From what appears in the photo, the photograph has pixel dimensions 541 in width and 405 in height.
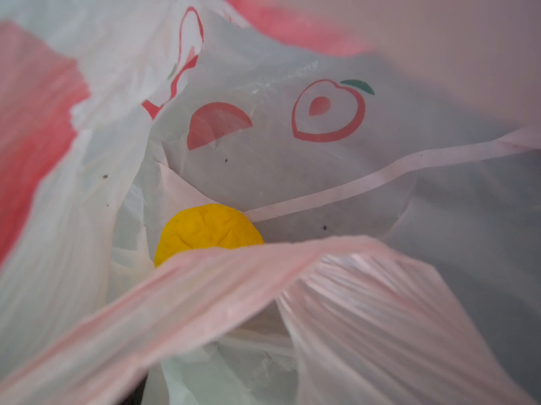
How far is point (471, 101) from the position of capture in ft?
0.50

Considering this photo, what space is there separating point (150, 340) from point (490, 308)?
16.2 cm

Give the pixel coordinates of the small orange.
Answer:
(208, 228)

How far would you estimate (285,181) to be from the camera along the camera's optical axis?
17.3cm

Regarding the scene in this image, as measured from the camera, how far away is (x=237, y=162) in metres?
0.19

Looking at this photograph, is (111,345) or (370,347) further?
(370,347)

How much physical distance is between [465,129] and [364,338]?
133 mm

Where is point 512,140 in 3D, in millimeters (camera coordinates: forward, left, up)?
(144, -133, 32)

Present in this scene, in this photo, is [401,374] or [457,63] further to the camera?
[457,63]

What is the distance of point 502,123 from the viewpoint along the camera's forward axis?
0.480 ft

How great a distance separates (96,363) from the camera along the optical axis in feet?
0.20

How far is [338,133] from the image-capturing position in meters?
0.17

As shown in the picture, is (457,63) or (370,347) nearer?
(370,347)

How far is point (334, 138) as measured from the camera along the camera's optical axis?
0.17 metres

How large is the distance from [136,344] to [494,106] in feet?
0.69

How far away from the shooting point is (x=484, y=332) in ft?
0.42

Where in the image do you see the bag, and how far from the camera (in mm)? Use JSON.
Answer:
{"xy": [284, 168], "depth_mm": 175}

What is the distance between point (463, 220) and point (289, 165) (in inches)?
4.17

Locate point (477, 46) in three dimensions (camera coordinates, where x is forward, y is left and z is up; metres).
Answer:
(0.157, -0.125, 0.090)
